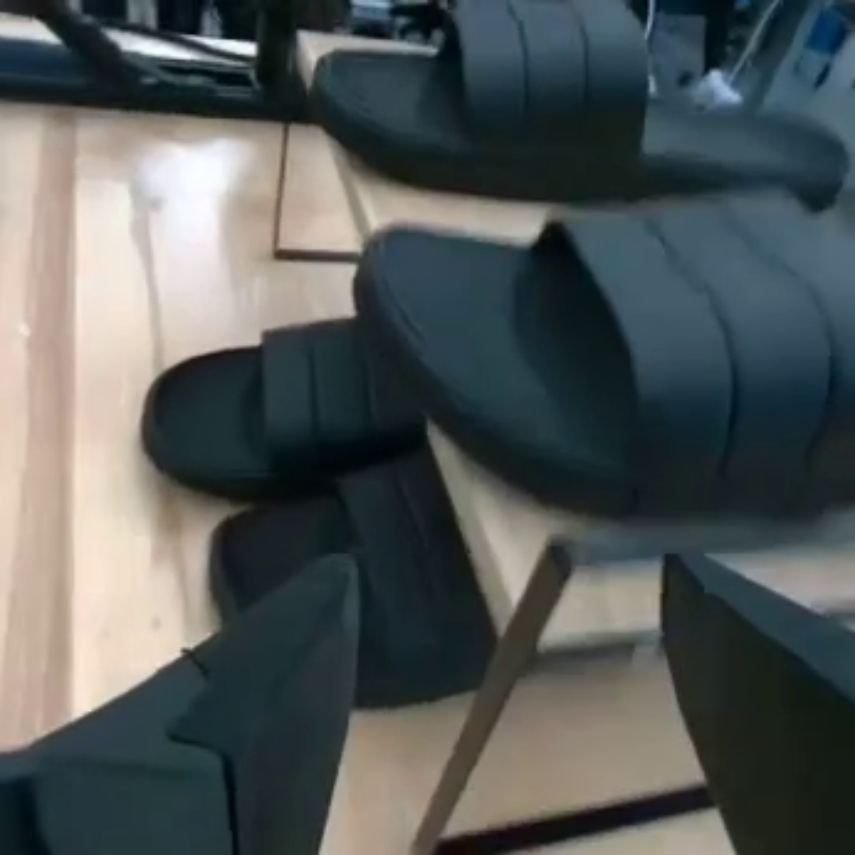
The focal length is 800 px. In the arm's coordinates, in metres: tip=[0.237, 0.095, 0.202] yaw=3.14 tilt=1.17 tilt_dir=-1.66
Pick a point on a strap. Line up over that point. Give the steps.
Strap: at (552, 53)
Spot straight below the gripper: below the picture
Error right in the picture ≈ 0.039 m
Error up in the picture ≈ 0.267 m
Picture right, in the arm's axes = (cos(yaw), sin(yaw)) = (cos(3.14), sin(3.14)) = (-1.000, 0.002)
Picture up, in the arm's axes = (-sin(yaw), cos(yaw)) = (-0.002, -1.000)
Move = error right * picture right + error up * picture up = 0.039 * (-1.000, 0.002) + 0.267 * (-0.002, -1.000) = (-0.040, -0.267) m
Target = tip + move = (0.237, 0.095) + (-0.040, -0.267) = (0.197, -0.172) m
Length of the move = sqrt((-0.040)^2 + (-0.267)^2) = 0.270 m
Lined up before the move (within 0.02 m)? 0.270 >= 0.02, so no
